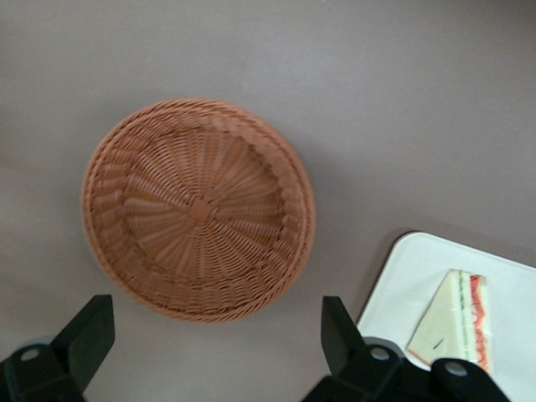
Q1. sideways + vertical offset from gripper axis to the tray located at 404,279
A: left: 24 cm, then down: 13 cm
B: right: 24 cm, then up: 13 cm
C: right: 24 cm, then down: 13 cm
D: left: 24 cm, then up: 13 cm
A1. C

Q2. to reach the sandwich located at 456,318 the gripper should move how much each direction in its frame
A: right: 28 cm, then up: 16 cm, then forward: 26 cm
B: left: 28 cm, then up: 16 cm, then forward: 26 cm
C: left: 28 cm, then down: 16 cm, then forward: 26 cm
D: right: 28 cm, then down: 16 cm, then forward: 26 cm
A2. D

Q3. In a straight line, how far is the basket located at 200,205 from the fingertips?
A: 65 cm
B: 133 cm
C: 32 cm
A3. C

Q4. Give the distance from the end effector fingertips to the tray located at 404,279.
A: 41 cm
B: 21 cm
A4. A

